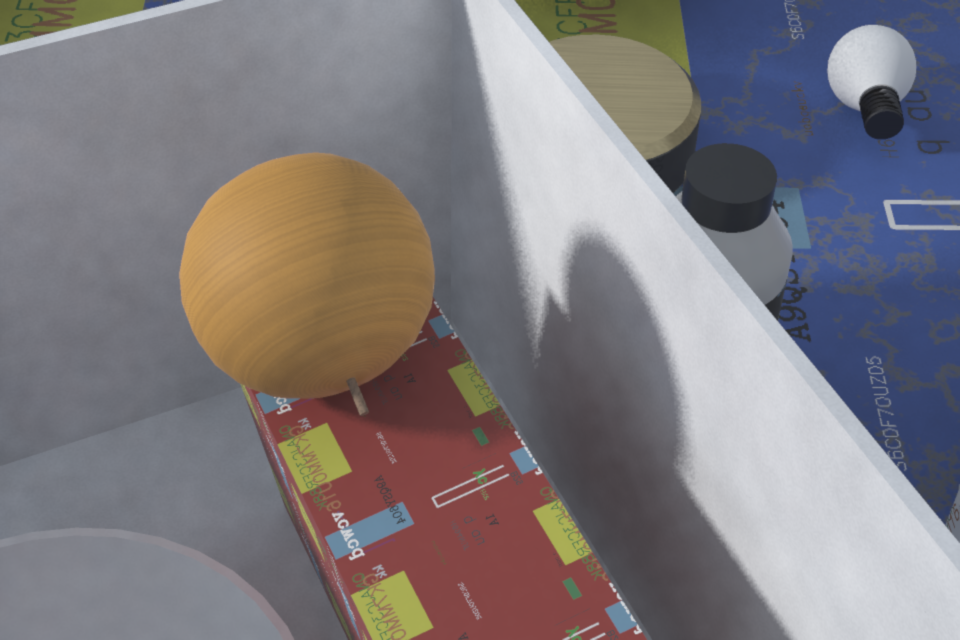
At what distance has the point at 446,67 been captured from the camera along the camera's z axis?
0.516 metres

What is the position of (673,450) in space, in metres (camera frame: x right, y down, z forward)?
(0.055, 0.037, 0.443)

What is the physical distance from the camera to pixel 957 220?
650mm

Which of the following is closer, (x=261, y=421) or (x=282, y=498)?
(x=261, y=421)

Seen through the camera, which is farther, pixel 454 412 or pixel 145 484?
pixel 145 484

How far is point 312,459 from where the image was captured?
42.8 centimetres

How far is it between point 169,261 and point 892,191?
1.027 ft

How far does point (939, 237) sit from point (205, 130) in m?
0.315

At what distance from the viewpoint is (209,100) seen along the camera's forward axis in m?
0.483

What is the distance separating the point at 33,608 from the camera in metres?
0.489

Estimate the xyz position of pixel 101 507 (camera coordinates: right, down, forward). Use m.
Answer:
(-0.130, 0.064, 0.539)

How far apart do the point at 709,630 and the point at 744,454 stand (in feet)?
0.264

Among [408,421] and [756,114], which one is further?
[756,114]

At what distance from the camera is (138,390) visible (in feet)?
1.822

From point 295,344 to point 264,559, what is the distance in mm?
151

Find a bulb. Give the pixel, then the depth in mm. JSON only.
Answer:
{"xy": [873, 76], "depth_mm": 670}

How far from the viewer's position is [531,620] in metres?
0.389

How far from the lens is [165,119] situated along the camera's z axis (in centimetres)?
48.0
